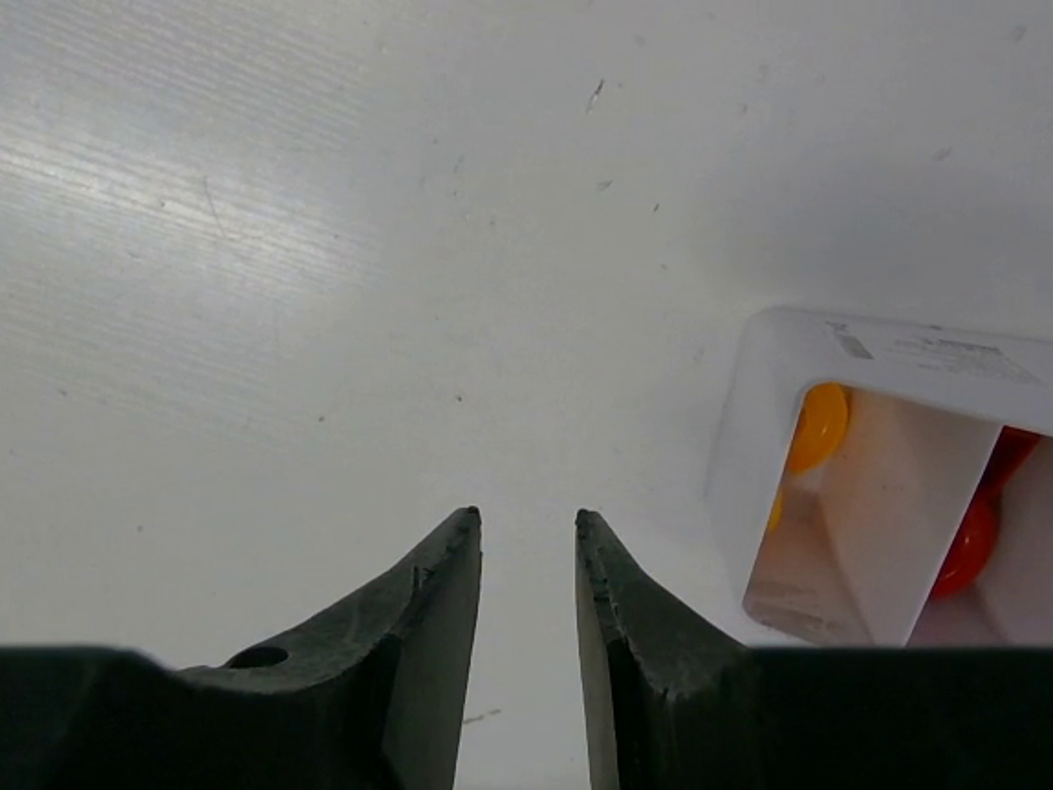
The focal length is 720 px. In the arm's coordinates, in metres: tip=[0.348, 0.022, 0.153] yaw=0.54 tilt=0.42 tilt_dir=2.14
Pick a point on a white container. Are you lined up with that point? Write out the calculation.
White container: at (848, 567)
Going straight down, the gripper lands at: (547, 324)
Gap right in the image ≈ 0.113 m
Gap up in the image ≈ -0.080 m
Image right, in the arm's axes = (cos(yaw), sin(yaw)) = (cos(0.54), sin(0.54)) = (0.858, 0.514)
Image up, in the arm's axes = (-sin(yaw), cos(yaw)) = (-0.514, 0.858)
Move = gap right * image right + gap up * image up = 0.113 * (0.858, 0.514) + (-0.080) * (-0.514, 0.858) = (0.138, -0.011) m
Target = tip + move = (0.348, 0.022) + (0.138, -0.011) = (0.486, 0.011) m
Distance to move = sqrt(0.138^2 + (-0.011)^2) = 0.138 m
Lined up (within 0.02 m)? 0.138 >= 0.02, so no
